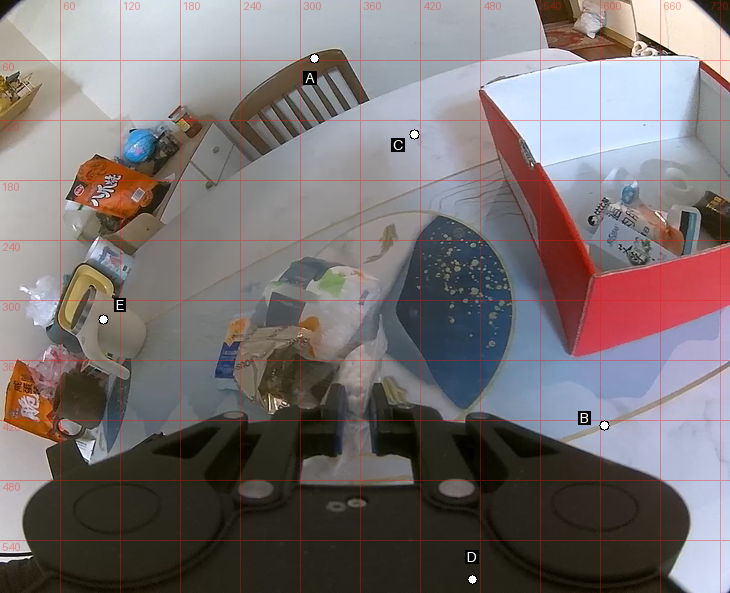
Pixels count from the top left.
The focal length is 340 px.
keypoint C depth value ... 43.2 centimeters
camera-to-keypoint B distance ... 16.7 centimeters
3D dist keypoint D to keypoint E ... 59.1 centimeters
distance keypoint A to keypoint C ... 73.8 centimeters
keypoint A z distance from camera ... 86.2 centimeters
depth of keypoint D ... 3.5 centimeters
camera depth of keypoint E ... 44.5 centimeters
